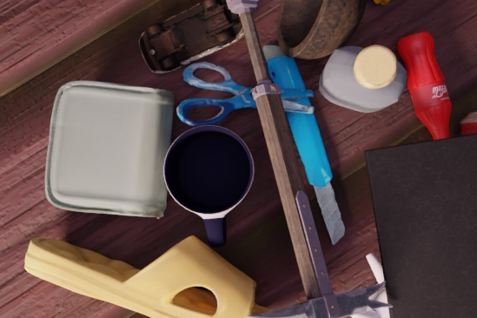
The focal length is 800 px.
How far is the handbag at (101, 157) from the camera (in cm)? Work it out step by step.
Endpoints: (111, 83), (111, 215)
Physical span ≈ 12.5 cm
Apparent span = 215 - 83 = 132 px
Distance from the camera = focal length · physical span / apparent span = 800 · 12.5 / 132 = 75.8 cm
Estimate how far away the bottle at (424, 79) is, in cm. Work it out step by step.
Endpoints: (412, 34), (441, 139)
Physical span ≈ 10.8 cm
Apparent span = √((441 - 412)² + (139 - 34)²) = 109 px
Distance from the camera = focal length · physical span / apparent span = 800 · 10.8 / 109 = 79.3 cm
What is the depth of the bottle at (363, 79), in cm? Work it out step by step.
Endpoints: (319, 80), (406, 80)
Physical span ≈ 7.9 cm
Apparent span = 406 - 319 = 87 px
Distance from the camera = focal length · physical span / apparent span = 800 · 7.9 / 87 = 72.6 cm
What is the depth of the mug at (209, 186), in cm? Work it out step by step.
Endpoints: (213, 125), (214, 247)
Physical span ≈ 11.4 cm
Apparent span = √((214 - 213)² + (247 - 125)²) = 122 px
Distance from the camera = focal length · physical span / apparent span = 800 · 11.4 / 122 = 74.8 cm
